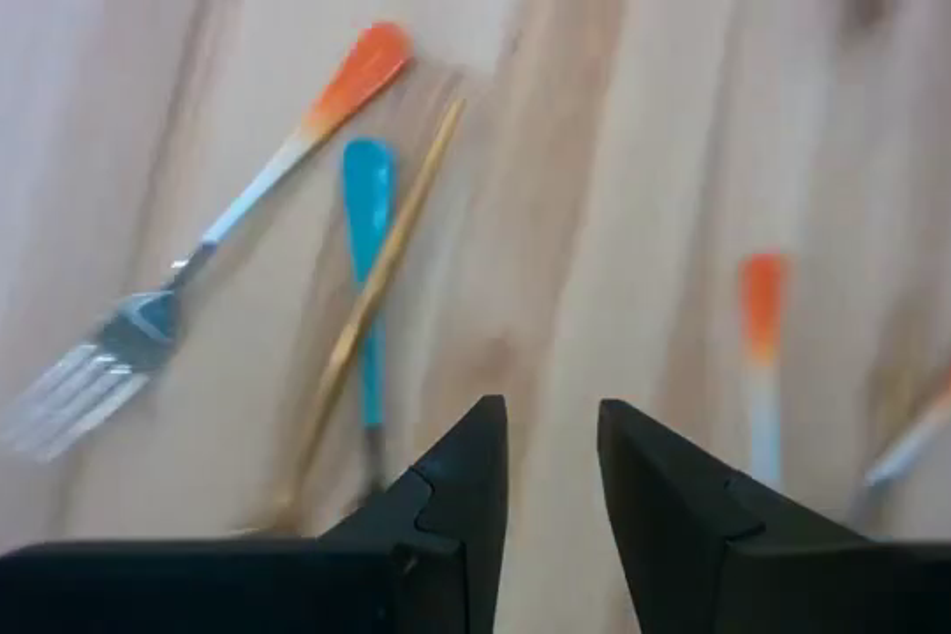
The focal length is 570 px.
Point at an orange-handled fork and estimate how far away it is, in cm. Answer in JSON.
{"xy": [101, 372], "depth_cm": 17.8}
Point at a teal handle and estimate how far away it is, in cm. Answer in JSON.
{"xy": [367, 157], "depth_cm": 19.4}
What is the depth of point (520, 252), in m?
0.206
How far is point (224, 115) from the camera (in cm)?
18.7
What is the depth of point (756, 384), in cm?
22.4
